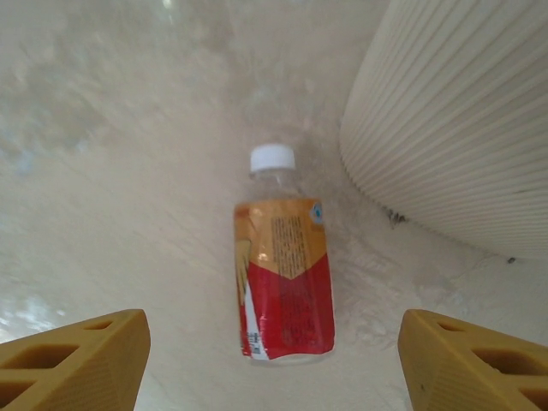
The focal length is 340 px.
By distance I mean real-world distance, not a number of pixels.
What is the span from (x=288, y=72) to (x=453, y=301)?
22.0 cm

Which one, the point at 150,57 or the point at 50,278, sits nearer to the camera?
the point at 50,278

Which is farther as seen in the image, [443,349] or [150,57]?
[150,57]

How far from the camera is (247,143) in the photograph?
0.263m

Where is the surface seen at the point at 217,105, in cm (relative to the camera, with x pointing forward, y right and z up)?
(26.7, -4.3, 7.8)

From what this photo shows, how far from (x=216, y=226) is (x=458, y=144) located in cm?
16.8

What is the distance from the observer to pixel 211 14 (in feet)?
0.926

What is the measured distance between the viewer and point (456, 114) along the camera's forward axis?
4.94 inches

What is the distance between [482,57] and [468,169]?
55 mm

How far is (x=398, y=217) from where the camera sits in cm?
25.9

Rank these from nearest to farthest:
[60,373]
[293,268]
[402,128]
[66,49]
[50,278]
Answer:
[60,373]
[402,128]
[293,268]
[50,278]
[66,49]

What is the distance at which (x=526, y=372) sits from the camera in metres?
0.068

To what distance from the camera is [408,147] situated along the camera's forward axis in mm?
169

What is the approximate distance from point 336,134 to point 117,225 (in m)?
0.180

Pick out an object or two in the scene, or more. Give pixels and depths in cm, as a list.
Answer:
- bottle (285, 278): 18.8 cm

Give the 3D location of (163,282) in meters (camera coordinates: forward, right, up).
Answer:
(0.240, -0.078, -0.057)

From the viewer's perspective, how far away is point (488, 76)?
0.103 meters

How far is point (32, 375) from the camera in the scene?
60 millimetres
